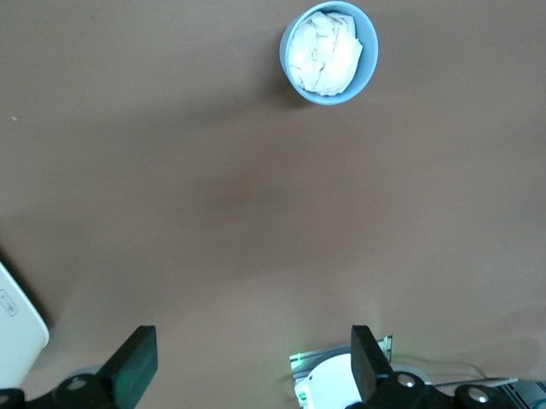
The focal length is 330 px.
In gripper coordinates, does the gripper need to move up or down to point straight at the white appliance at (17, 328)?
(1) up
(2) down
(2) down

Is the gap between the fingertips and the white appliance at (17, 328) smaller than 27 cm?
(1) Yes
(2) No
(2) No

